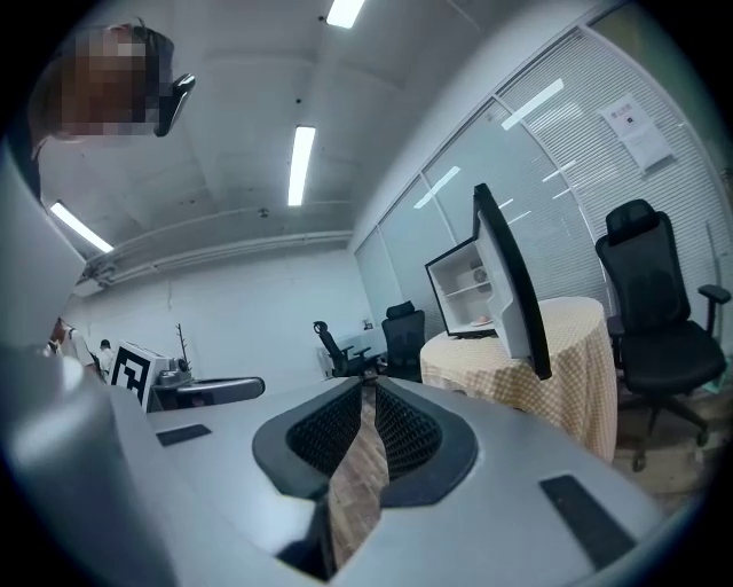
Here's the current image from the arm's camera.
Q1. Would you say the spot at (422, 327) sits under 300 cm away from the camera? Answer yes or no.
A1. yes

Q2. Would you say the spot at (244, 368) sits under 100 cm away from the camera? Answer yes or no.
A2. no

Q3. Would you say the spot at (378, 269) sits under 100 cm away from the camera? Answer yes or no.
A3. no

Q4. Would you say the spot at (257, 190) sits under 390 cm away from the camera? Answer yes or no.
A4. yes

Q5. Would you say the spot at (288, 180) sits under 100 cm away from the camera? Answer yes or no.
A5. no

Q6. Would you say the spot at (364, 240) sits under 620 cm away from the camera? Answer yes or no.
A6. yes

